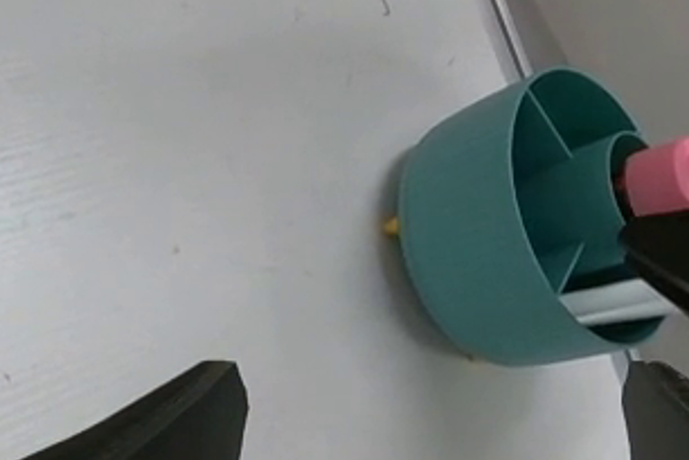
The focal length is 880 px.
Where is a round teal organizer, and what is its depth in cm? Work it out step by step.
Location: (512, 215)
Endpoints: (514, 87), (535, 363)
Size in the image = √((535 − 514)² + (363 − 87)²) = 277 px
Real size ≈ 13.6 cm
Distance = focal length × real size ÷ size in the image = 880 × 13.6 ÷ 277 = 43.2 cm
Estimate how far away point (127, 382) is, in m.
0.34
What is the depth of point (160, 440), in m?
0.11
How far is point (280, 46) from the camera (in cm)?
43.8
